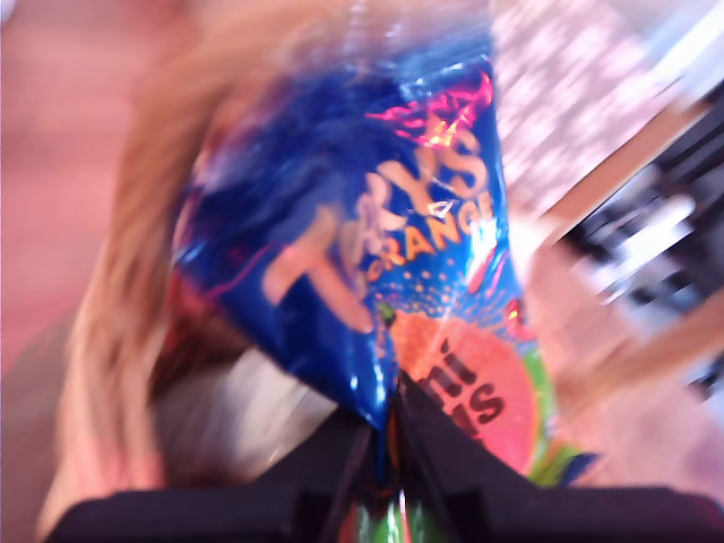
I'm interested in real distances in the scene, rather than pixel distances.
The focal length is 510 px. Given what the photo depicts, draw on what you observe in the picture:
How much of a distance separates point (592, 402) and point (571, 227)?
176 millimetres

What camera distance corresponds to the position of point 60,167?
0.863 ft

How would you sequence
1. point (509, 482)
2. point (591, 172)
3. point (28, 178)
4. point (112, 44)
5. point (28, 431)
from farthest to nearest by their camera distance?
point (591, 172) → point (112, 44) → point (28, 178) → point (28, 431) → point (509, 482)

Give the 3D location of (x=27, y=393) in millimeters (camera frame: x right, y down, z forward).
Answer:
(-133, 45, 199)

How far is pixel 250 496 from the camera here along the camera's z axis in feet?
0.188

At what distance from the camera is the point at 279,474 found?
8.4 cm

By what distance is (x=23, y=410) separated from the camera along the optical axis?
0.195m

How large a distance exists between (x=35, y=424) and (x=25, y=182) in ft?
0.407

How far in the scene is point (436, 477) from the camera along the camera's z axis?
0.083 m

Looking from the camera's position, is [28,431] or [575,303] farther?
[575,303]

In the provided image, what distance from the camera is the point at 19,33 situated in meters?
0.303

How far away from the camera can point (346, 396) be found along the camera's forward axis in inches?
3.99

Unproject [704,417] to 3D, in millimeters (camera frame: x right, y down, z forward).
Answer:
(220, 93, 338)

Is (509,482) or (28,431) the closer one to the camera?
(509,482)

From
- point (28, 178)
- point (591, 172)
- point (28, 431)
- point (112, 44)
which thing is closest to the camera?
point (28, 431)

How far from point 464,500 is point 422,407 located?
4.1cm

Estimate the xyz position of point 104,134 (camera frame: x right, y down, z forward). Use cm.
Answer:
(-14.7, -8.0, 28.6)

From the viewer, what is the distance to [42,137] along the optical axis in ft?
0.884

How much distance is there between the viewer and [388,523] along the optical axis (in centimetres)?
10.9

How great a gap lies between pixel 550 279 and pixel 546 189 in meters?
0.101

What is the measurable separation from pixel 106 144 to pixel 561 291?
302mm

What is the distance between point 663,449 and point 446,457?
28.4 centimetres
